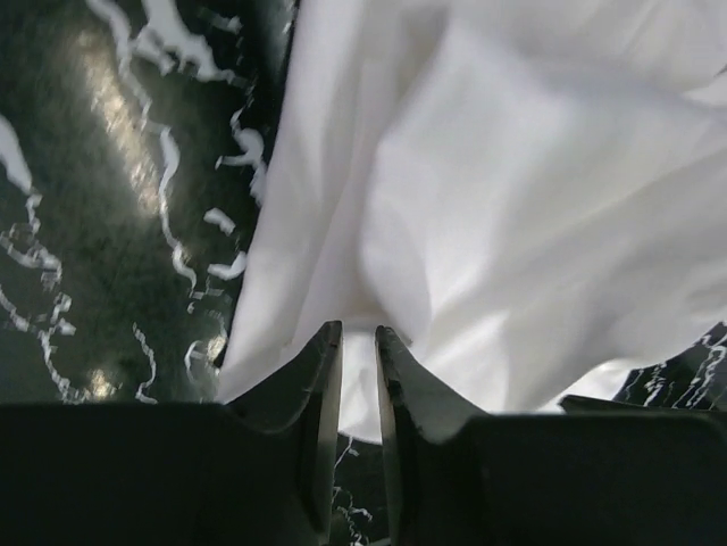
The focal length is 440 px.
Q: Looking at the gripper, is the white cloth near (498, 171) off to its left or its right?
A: Looks like right.
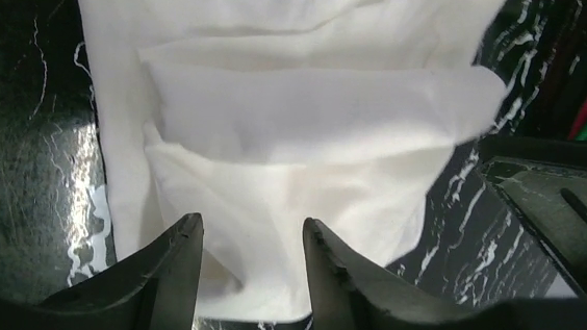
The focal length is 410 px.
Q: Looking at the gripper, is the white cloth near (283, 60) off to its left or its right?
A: Looks like right.
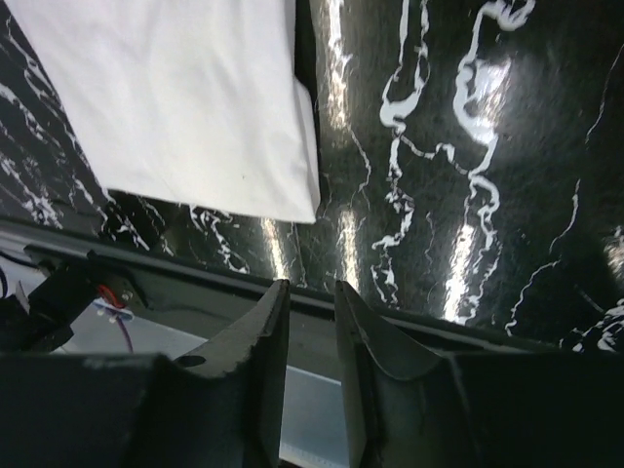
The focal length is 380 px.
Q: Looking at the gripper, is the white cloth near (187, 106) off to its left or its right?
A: Looks like left.
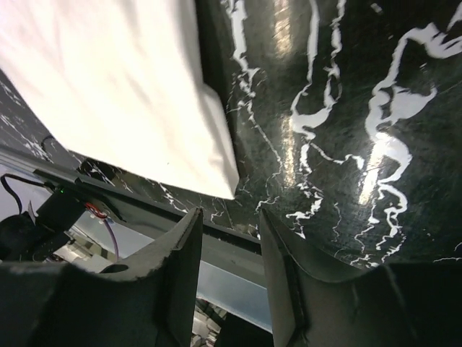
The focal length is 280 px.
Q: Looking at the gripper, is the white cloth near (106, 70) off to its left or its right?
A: Looks like left.
